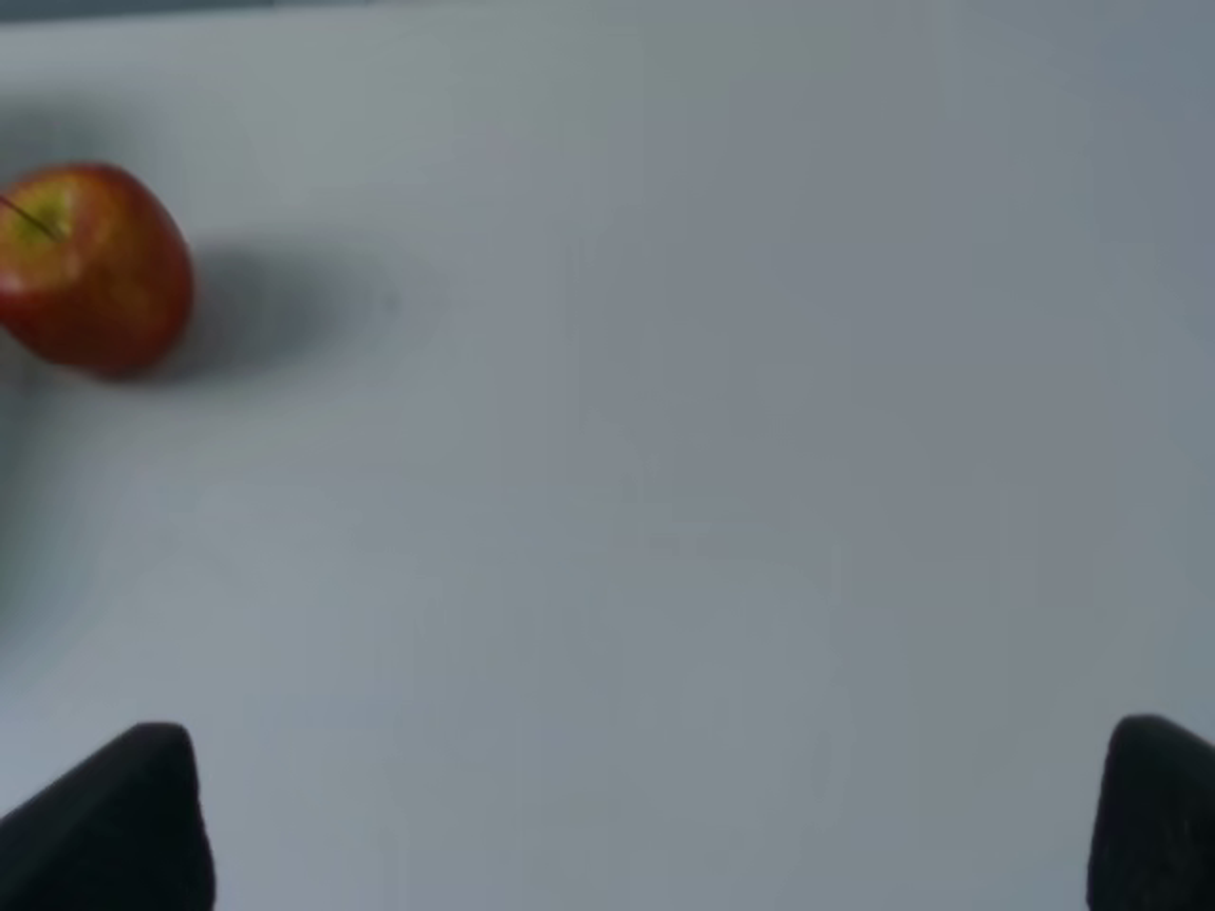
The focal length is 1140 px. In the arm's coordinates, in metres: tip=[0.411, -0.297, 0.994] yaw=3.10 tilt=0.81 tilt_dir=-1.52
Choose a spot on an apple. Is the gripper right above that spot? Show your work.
Apple: pixel (93, 266)
Spot straight below the gripper: (705, 905)
Gap right in the picture: about -0.227 m
Gap up in the picture: about 0.233 m
Picture right, in the arm's axes = (cos(yaw), sin(yaw)) = (cos(3.10), sin(3.10)) = (-0.999, 0.042)
Picture up, in the arm's axes = (-sin(yaw), cos(yaw)) = (-0.042, -0.999)
Move = gap right * picture right + gap up * picture up = -0.227 * (-0.999, 0.042) + 0.233 * (-0.042, -0.999) = (0.217, -0.242) m
New position = tip + move = (0.411, -0.297) + (0.217, -0.242) = (0.628, -0.539) m
Distance to move = sqrt(0.217^2 + (-0.242)^2) = 0.325 m
Lined up (within 0.02 m)? 0.325 >= 0.02, so no
